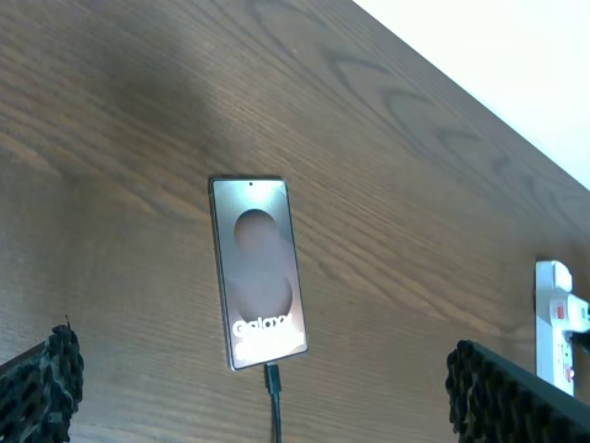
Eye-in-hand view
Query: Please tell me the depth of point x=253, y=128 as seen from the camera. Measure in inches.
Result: About 15.2 inches from the camera.
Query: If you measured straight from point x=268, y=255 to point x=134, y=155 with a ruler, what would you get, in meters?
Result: My estimate is 0.142 meters.
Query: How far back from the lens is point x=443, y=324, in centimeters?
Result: Its depth is about 49.2 centimeters.
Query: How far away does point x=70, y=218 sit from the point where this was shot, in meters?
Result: Close to 0.281 meters.
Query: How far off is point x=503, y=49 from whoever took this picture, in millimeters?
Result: Point x=503, y=49 sits about 541 millimeters away.
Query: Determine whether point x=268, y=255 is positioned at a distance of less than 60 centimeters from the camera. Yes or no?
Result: Yes.
